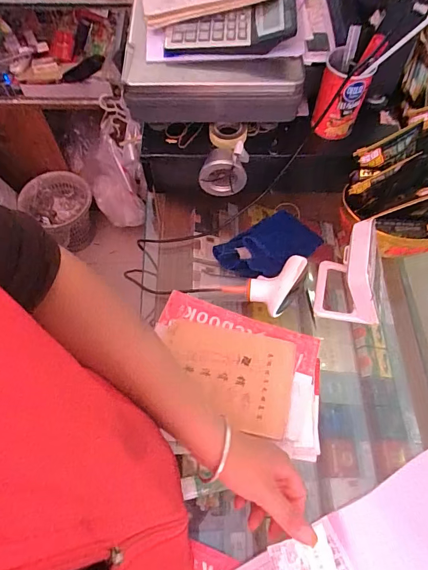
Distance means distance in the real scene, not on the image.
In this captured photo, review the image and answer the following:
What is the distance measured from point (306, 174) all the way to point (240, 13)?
263mm

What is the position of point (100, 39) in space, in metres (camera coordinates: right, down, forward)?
(-0.376, -0.812, 1.283)

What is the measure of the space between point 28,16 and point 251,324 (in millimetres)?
1269

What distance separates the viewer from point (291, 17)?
56.1 cm

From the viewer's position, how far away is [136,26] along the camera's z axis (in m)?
0.574

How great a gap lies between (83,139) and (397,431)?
59.09 inches

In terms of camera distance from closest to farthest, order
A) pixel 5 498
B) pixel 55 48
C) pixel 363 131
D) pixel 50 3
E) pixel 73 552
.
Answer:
pixel 5 498 → pixel 73 552 → pixel 363 131 → pixel 50 3 → pixel 55 48

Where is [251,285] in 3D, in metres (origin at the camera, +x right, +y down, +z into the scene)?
(0.056, 0.000, 0.582)

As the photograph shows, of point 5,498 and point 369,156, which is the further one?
point 369,156

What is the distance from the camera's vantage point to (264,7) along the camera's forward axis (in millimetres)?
575

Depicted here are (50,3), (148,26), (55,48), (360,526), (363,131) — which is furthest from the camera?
(55,48)

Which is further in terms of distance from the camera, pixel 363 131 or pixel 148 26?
pixel 363 131

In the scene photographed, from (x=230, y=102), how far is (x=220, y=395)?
0.414 metres

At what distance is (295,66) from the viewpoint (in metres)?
0.585

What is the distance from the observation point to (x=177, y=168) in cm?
63.6

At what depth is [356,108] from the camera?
0.575 metres

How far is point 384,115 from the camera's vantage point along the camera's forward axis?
64.3cm

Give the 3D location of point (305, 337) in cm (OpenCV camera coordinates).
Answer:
(12.8, 7.4, 54.3)

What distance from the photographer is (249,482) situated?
0.367 m

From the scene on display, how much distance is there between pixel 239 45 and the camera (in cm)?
55.5

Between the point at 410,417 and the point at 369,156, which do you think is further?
the point at 410,417

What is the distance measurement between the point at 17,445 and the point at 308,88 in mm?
644

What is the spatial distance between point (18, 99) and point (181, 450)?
1295 mm
